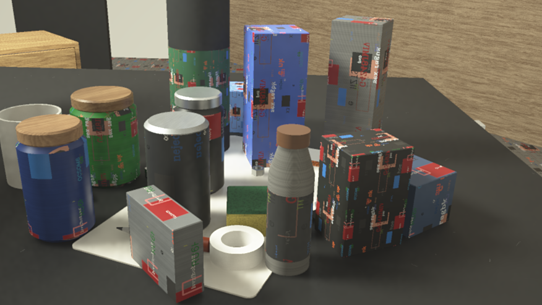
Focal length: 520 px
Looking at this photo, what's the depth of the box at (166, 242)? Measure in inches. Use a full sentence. The box at (166, 242) is at a depth of 17.2 inches.
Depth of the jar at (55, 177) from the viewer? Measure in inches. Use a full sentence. The distance between the lens and the jar at (55, 177) is 19.8 inches.
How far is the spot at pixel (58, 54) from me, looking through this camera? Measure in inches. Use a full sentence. Relative to the camera, the spot at pixel (58, 54) sits at a depth of 67.4 inches.
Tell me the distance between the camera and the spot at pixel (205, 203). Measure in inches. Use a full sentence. The range from the camera to the spot at pixel (205, 203) is 21.7 inches.
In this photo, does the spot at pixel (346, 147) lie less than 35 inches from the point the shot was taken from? Yes
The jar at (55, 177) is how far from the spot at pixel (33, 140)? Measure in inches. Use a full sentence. A string stretched from the spot at pixel (33, 140) to the jar at (55, 177) would measure 1.6 inches.
